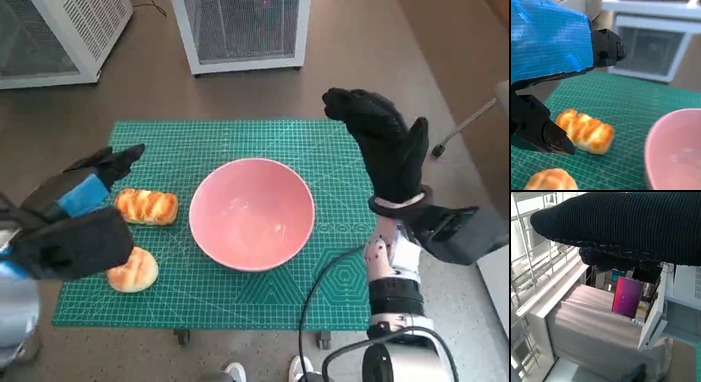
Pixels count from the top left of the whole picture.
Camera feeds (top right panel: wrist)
Checking: how far is the long ridged bread near (585, 132) from my camera right now in metres? 0.268 meters
From the viewpoint of this shot, is the point at (675, 107) under 0.83 meters away? Yep
which one is more distant the round bun near (552, 181) or the pink bowl near (685, 148) The pink bowl
How far back from the lens is the point at (566, 125) in metres? 0.275 meters
Report the depth value at the point at (682, 111). Give it in metres. 0.247 meters
Which is nearer to the camera, would you say: the point at (581, 139) or the point at (638, 89)? The point at (581, 139)
Is the point at (647, 158) farther from the camera than the point at (619, 87), or is it the other way around? The point at (619, 87)
How much distance lies between the round bun near (552, 181) and the long ridged bread near (585, 132), point to point in metres? 0.092 meters
